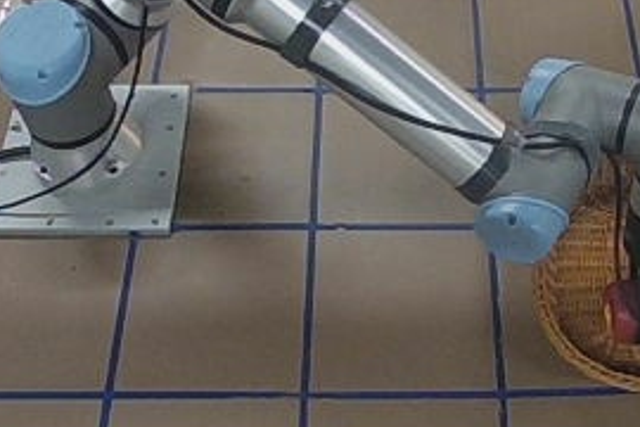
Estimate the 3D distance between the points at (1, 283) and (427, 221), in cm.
56.8
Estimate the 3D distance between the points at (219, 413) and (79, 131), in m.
0.40
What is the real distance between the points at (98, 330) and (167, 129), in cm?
31.7
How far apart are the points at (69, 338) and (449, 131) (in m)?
0.61
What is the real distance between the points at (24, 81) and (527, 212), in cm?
62.8
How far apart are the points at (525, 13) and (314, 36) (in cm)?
73.1
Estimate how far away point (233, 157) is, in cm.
124.5
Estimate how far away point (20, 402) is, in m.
1.06
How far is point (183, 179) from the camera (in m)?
1.22
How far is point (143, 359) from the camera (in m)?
1.09
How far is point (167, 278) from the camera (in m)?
1.15
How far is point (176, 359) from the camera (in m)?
1.09
